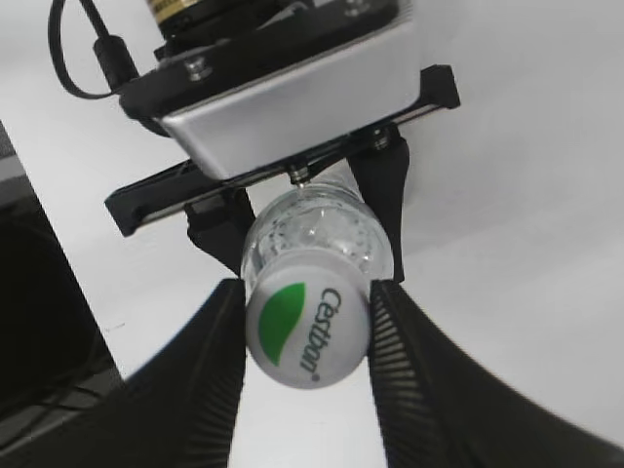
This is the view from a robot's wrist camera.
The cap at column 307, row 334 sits 10.6 centimeters from the camera.
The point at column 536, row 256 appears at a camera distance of 27.4 centimeters.
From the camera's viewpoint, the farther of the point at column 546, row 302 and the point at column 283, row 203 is the point at column 546, row 302.
